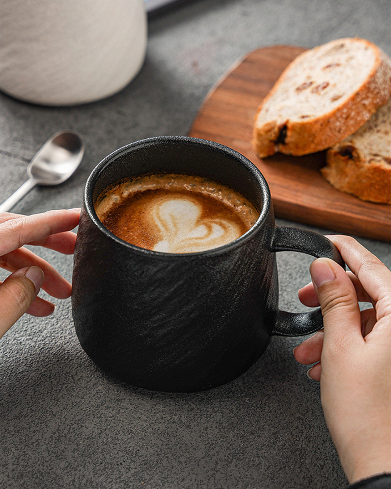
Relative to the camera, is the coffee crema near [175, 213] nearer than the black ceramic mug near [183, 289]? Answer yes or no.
No
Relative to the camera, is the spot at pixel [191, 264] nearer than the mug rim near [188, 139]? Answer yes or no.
Yes
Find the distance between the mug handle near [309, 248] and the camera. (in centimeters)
About 34.1 centimeters from the camera.
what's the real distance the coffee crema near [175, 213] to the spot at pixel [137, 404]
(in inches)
That's roughly 3.8 inches.
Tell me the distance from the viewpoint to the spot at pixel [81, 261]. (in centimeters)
About 34.1 centimeters from the camera.
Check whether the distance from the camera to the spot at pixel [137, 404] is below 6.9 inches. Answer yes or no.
No
